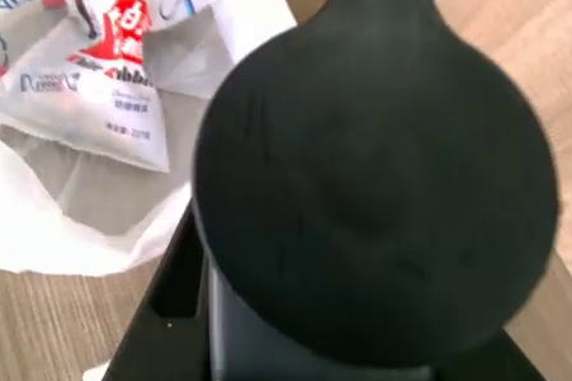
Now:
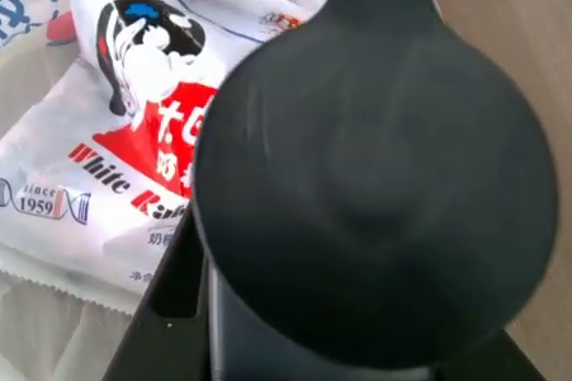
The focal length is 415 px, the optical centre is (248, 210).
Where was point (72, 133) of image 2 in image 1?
[66, 50]
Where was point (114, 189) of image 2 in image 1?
[94, 70]
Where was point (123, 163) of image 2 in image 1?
[98, 58]
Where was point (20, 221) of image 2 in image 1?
[35, 98]
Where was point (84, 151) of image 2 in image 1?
[74, 56]
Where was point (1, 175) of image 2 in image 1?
[23, 72]
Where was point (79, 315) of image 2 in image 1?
[75, 161]
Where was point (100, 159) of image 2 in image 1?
[84, 58]
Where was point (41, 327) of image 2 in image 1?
[49, 173]
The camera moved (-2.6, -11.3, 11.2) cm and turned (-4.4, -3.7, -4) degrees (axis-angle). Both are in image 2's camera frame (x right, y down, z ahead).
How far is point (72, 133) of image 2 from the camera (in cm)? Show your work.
Match in image 1: (66, 50)
Lens distortion: small
Corrected for the turn = (66, 50) rotated by (4.4, 3.7, 4) degrees = (104, 5)
Disparity in y = 5 - 133 = -128 px
Pixels from centre = 5 - 210 = -205 px
Depth = (focal length * move down - pixels from centre * move ahead) / disparity = (415 * (-11.3) - (-205) * 11.2) / (-128) = (-4689.5 - (-2296)) / (-128) = -2393.5 / (-128) = 18.7 cm
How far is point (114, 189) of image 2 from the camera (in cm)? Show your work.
Match in image 1: (94, 70)
Lens distortion: small
Corrected for the turn = (94, 70) rotated by (4.4, 3.7, 4) degrees = (131, 27)
Disparity in y = 27 - 189 = -162 px
Pixels from centre = 27 - 210 = -183 px
Depth = (focal length * move down - pixels from centre * move ahead) / disparity = (415 * (-11.3) - (-183) * 11.2) / (-162) = (-4689.5 - (-2049.6)) / (-162) = -2639.9 / (-162) = 16.3 cm
